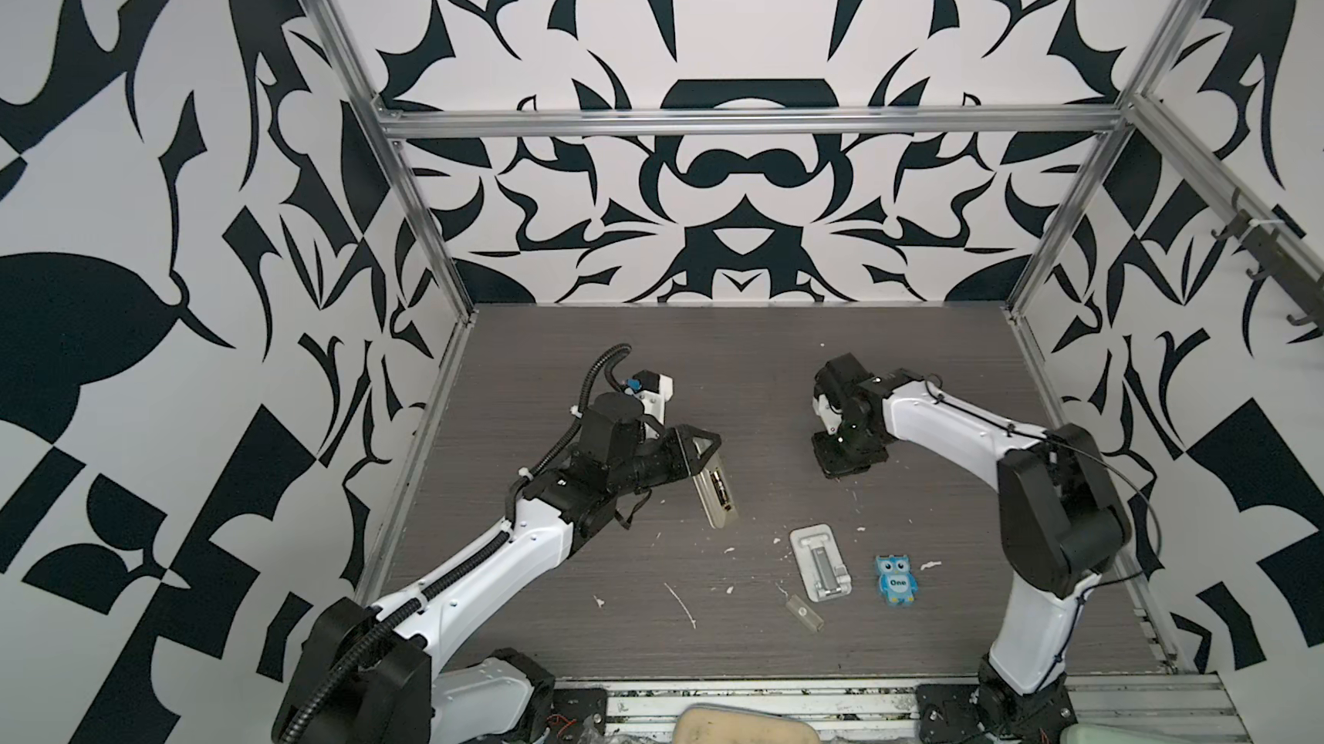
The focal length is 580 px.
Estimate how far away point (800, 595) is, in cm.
85.3
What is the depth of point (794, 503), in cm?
94.7
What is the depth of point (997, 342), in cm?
121.3
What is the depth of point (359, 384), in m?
0.93
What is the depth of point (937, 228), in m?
1.15
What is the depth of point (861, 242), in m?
1.17
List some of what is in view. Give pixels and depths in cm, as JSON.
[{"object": "remote battery cover", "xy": [797, 605], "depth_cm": 84.4}, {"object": "blue owl figurine", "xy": [896, 581], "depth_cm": 85.3}]
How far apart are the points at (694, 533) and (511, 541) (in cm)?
43.0
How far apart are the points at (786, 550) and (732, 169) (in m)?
0.65
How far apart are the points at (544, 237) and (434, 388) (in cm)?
37.4
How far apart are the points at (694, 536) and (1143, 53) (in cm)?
100.7
